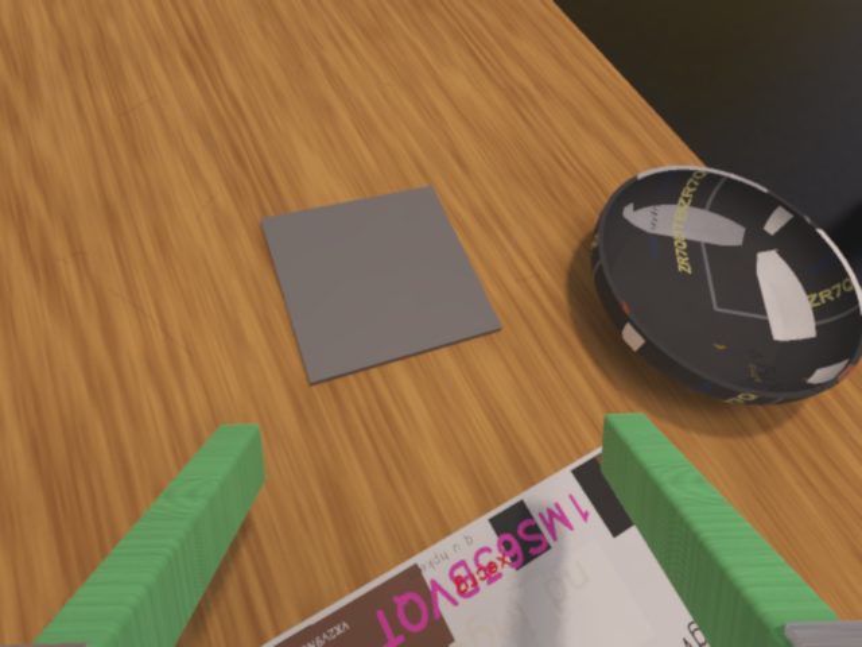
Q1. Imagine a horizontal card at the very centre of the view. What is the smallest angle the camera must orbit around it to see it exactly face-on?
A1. 31 deg.

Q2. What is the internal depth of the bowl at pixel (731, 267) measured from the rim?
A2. 2.1 cm.

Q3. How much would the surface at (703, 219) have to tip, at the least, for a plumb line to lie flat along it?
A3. 50 deg.

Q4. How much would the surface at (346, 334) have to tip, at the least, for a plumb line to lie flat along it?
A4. 90 deg.

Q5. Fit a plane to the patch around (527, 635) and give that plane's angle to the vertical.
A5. 90 deg.

